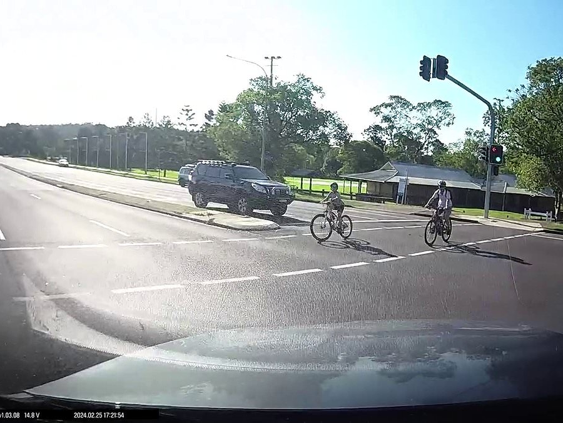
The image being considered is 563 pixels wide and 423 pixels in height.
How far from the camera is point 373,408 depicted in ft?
8.30

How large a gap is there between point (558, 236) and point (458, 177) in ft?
45.6

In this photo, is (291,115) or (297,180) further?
(297,180)

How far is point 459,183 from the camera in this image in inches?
1225

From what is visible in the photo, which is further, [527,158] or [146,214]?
[527,158]

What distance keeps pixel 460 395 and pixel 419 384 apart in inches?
10.3

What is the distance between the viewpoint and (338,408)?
2.53 meters

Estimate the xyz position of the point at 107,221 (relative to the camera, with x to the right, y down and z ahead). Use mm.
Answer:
(-4147, 238, 14433)

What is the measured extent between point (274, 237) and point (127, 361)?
34.8 ft

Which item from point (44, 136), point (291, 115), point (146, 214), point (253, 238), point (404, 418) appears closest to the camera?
point (404, 418)

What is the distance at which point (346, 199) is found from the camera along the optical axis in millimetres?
28161

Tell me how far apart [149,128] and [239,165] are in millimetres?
21510

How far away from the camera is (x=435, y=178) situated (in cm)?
2998

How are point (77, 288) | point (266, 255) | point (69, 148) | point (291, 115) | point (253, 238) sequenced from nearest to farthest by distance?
point (77, 288) < point (266, 255) < point (253, 238) < point (291, 115) < point (69, 148)

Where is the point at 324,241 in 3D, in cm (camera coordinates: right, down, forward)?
(99, 69, 1382)

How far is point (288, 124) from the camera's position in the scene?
20.0 meters

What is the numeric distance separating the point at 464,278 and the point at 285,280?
3096 millimetres

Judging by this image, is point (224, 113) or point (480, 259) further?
point (224, 113)

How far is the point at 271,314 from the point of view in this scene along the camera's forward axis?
6.65 m

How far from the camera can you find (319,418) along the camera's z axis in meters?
2.45

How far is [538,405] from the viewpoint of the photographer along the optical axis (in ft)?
8.33

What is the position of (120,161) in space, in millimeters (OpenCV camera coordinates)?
(-10001, -3111, 37618)

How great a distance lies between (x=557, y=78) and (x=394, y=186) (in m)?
15.0
